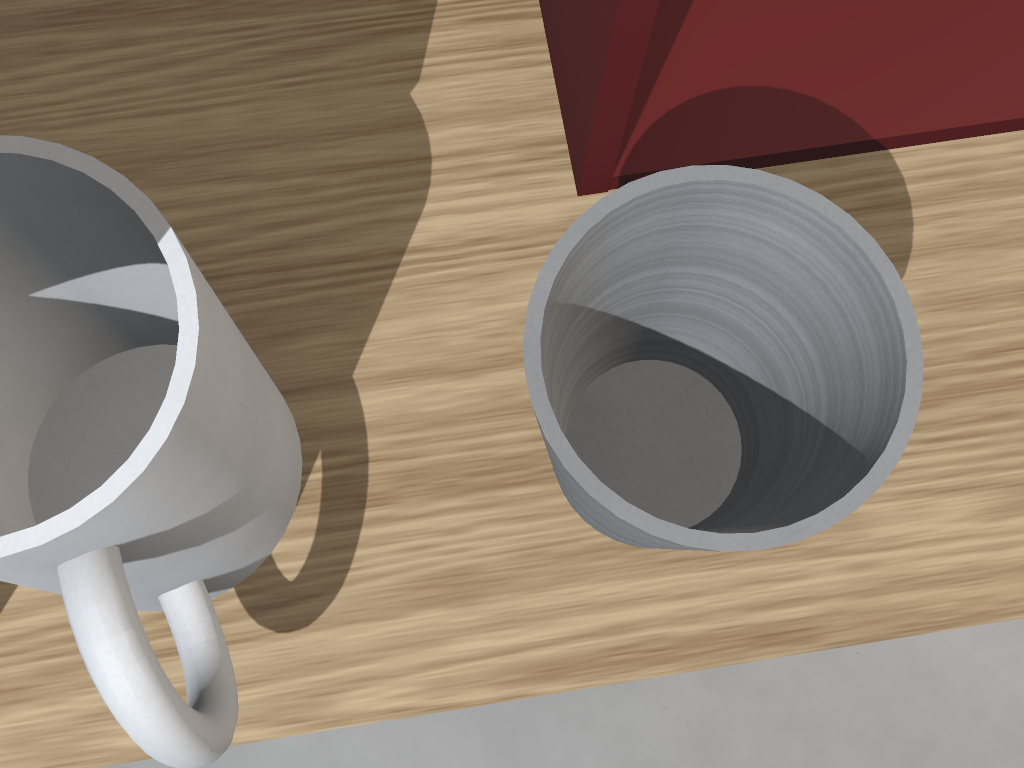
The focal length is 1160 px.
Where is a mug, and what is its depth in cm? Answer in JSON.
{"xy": [95, 413], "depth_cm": 28.0}
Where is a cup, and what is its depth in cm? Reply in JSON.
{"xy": [720, 361], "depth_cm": 27.6}
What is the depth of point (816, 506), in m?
0.203
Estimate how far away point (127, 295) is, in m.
0.249
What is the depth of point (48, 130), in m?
0.303
